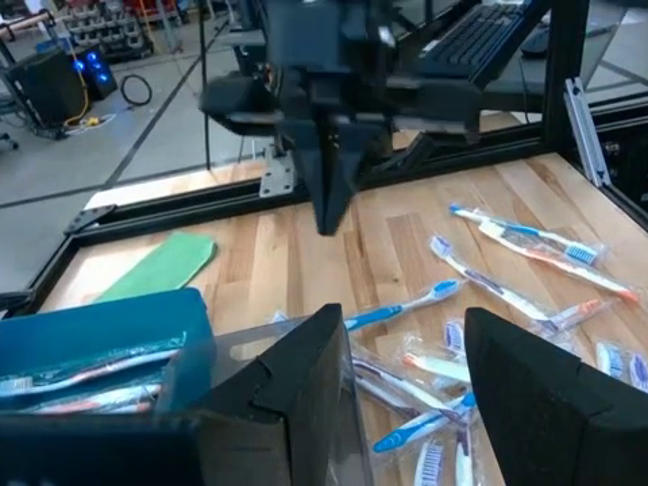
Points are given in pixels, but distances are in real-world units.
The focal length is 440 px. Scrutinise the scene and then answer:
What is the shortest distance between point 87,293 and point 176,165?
2643 millimetres

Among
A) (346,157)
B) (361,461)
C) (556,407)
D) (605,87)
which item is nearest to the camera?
(556,407)

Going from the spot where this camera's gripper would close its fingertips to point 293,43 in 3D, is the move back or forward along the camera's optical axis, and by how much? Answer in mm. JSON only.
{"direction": "forward", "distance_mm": 134}

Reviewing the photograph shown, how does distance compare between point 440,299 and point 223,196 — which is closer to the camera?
point 440,299

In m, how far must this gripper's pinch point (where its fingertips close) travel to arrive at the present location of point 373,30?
0.192

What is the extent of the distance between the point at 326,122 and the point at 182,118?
12.538ft

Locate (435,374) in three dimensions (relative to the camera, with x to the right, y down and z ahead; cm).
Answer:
(9.1, 10.7, 34.6)

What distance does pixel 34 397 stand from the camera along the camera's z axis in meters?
0.441

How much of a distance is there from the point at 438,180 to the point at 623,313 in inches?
12.27

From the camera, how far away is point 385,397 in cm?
35.1

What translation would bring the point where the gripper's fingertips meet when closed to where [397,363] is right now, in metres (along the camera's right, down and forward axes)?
(0.046, 0.088, 0.277)

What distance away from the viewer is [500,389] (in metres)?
0.082

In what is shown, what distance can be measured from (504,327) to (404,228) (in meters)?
0.463

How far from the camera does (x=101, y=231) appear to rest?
668 millimetres

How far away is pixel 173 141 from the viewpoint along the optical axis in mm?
3415

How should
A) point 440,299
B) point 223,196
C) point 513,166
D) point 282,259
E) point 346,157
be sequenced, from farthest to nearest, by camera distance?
1. point 223,196
2. point 513,166
3. point 282,259
4. point 440,299
5. point 346,157

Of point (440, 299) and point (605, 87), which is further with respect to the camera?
point (605, 87)

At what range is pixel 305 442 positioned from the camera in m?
0.070

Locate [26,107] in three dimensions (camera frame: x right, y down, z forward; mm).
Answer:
(-2460, -1128, 3857)

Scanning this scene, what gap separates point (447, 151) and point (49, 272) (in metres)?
0.578

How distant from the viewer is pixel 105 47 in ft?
16.150

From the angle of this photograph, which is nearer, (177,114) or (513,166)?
(513,166)

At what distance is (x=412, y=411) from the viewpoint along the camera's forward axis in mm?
335

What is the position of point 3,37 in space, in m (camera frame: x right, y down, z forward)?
(-2.618, -1.692, 3.837)

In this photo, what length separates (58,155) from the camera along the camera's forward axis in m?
3.616

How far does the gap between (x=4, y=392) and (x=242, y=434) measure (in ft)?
1.680

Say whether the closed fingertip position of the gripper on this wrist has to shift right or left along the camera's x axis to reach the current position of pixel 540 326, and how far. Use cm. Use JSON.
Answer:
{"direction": "right", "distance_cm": 17.0}
